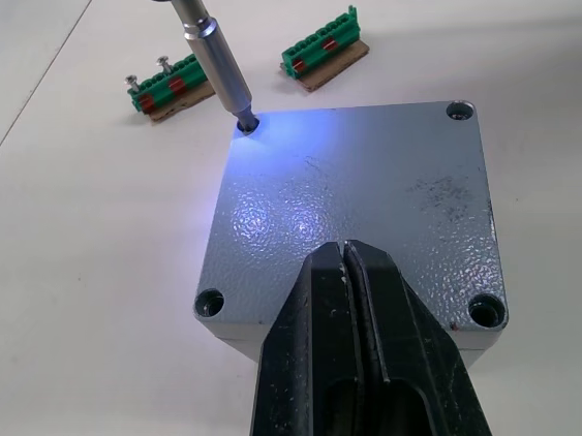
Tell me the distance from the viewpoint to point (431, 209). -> 10.4 cm
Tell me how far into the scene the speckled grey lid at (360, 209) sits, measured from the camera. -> 10.9 cm
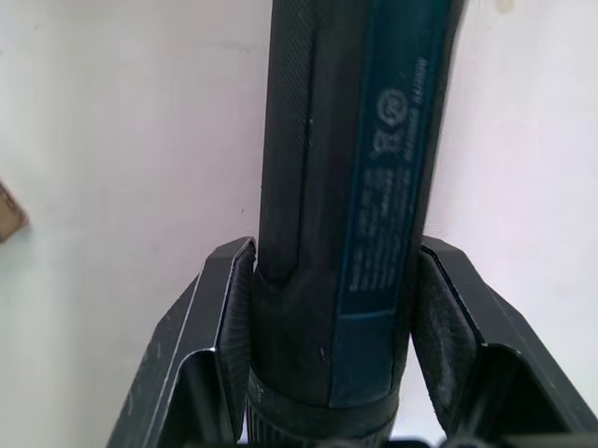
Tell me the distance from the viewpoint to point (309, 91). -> 6.5 cm
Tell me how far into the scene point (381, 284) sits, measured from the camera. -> 7.1 cm
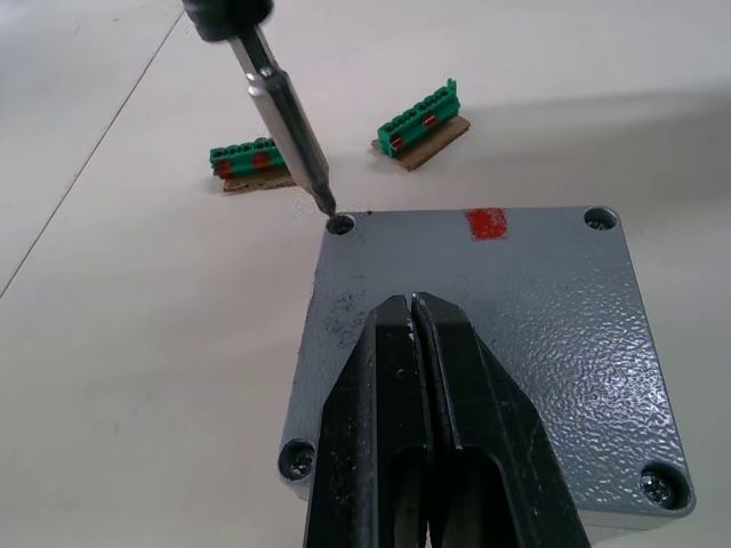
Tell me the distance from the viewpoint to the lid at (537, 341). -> 9.7 cm
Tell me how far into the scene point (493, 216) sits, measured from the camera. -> 11.8 cm
